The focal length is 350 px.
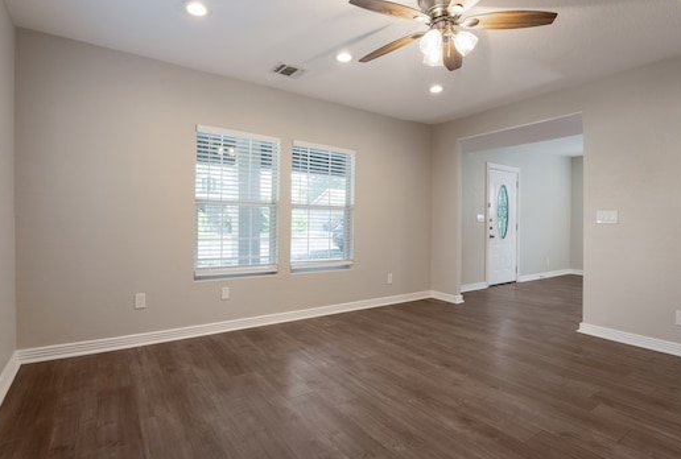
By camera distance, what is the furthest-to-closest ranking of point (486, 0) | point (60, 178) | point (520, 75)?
point (520, 75) > point (60, 178) > point (486, 0)

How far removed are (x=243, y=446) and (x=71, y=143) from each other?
8.94 ft

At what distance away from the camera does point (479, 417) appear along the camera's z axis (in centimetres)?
215

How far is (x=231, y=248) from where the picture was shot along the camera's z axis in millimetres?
3648

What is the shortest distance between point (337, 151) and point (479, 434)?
3311mm

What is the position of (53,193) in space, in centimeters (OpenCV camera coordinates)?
(-235, -30, 274)

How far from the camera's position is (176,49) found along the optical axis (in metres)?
2.93

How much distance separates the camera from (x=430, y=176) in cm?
545

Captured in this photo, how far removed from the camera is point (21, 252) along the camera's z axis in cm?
263

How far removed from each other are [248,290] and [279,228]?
0.76 metres

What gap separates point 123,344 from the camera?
3.05 metres

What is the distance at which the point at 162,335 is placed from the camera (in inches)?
128

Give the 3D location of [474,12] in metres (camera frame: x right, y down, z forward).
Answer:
(0.96, -1.57, 2.46)

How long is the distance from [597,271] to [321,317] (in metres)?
3.01

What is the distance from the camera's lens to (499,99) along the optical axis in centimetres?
420

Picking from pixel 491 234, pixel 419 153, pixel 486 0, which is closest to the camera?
pixel 486 0

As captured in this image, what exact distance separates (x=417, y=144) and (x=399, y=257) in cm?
175

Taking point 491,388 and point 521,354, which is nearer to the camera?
point 491,388

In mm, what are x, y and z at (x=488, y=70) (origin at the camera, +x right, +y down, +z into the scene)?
(1435, -1553, 3356)

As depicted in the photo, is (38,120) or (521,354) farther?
(521,354)

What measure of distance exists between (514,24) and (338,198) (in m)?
2.77

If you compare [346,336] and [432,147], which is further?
[432,147]

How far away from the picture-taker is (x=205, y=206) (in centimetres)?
346
